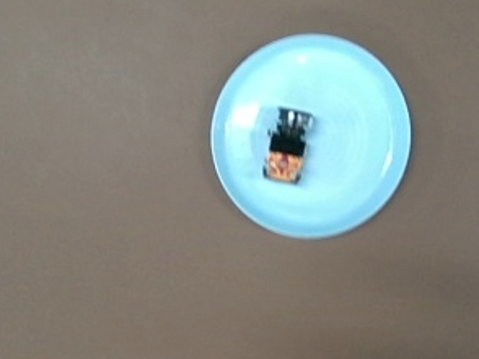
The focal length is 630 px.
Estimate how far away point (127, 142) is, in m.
0.624
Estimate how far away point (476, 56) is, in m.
0.589
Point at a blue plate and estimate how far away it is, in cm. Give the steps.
Position in the image: (326, 77)
Endpoints: (312, 35), (312, 237)
Apparent size = 237 - 35 = 202 px
Actual size ~ 18.9 cm
Depth = focal length * actual size / apparent size = 630 * 18.9 / 202 = 58.9 cm
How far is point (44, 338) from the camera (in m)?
0.659
